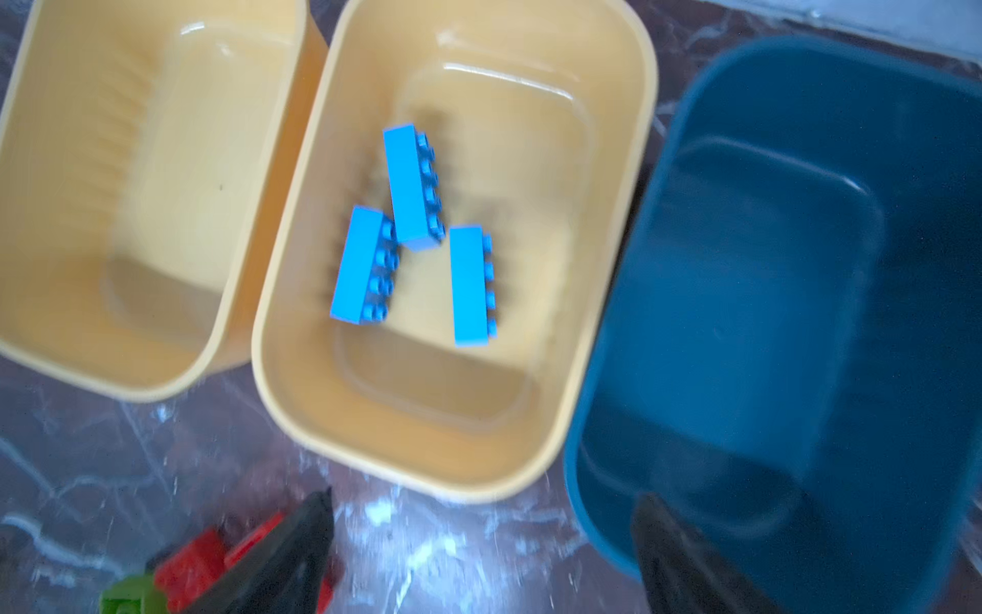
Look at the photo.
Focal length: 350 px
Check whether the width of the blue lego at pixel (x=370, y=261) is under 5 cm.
Yes

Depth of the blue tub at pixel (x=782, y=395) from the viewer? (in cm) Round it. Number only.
21

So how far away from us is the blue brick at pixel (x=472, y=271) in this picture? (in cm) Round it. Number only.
20

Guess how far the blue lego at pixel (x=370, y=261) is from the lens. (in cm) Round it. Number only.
20

